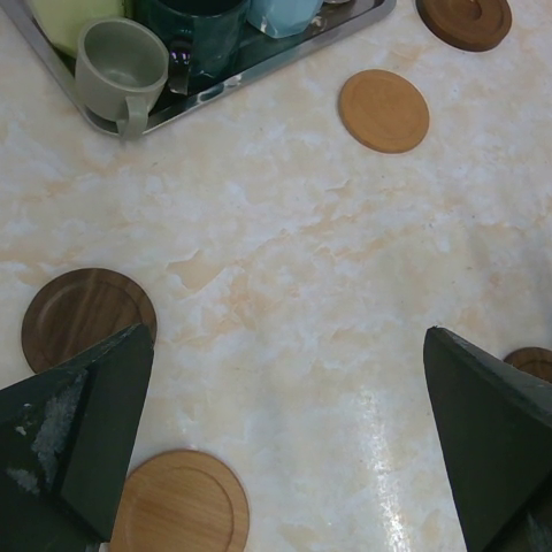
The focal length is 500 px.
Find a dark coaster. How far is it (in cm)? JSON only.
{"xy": [91, 304], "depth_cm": 35.2}
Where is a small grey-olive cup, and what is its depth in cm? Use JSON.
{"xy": [122, 58], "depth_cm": 38.7}
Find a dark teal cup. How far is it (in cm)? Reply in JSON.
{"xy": [199, 25], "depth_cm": 36.3}
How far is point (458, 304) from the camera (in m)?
0.423
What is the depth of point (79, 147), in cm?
39.5
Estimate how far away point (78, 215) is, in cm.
37.6
